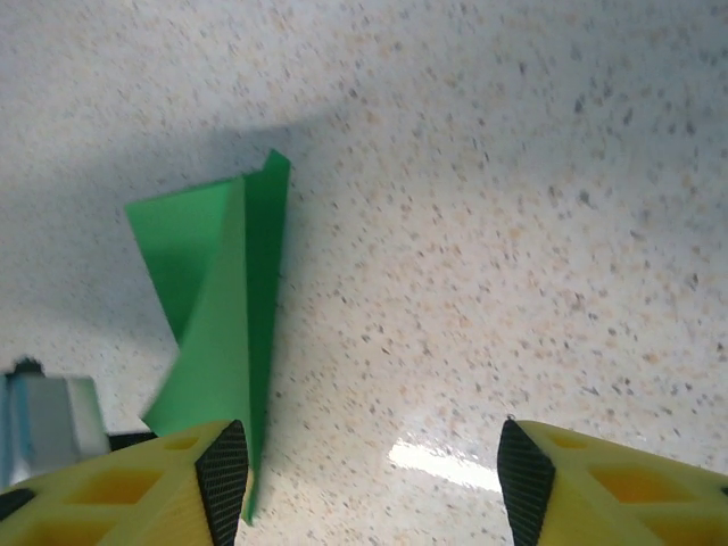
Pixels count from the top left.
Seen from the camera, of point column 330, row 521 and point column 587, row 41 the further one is point column 330, row 521.
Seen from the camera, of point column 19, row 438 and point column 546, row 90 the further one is point column 546, row 90.
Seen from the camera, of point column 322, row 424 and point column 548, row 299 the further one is point column 322, row 424.
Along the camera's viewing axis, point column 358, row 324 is 21.3 centimeters out.
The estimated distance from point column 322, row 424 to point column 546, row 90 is 18.3 centimeters.
